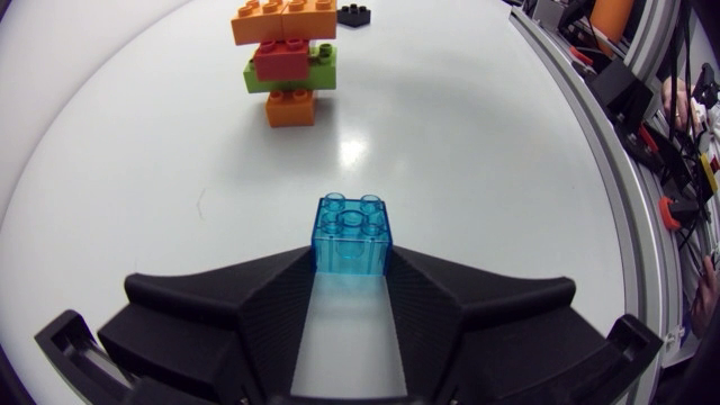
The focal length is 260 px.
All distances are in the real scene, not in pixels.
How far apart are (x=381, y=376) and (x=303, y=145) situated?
140mm

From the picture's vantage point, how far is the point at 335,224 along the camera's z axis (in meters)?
0.11

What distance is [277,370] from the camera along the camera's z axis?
0.05 metres

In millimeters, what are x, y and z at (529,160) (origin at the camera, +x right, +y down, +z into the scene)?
(138, -17, 158)

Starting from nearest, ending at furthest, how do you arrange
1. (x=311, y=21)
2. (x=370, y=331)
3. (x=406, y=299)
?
(x=406, y=299) < (x=370, y=331) < (x=311, y=21)

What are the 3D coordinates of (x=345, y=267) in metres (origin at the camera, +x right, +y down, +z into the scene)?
(-0.001, 0.036, 0.106)

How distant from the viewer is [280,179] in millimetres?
148

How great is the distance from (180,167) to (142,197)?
0.04 metres

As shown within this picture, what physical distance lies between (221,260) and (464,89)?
22.9 centimetres

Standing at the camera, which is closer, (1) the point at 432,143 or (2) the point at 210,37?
(1) the point at 432,143

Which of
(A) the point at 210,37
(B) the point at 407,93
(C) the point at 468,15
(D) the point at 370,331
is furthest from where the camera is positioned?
(C) the point at 468,15

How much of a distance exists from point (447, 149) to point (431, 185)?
34 millimetres

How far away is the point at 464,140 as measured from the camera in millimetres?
167

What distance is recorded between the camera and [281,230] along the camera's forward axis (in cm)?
13.0

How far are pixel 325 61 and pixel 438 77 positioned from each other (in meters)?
0.12

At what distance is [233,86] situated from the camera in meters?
0.21

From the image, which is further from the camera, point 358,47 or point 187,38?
point 187,38

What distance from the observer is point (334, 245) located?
10.1 centimetres

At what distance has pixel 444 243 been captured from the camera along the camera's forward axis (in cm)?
12.6

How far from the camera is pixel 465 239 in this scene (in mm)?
126

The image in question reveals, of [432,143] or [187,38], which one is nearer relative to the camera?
[432,143]

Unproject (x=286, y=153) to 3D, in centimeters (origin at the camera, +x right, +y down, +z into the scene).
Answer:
(-4.0, -1.9, 15.9)

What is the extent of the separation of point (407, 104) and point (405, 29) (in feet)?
0.54
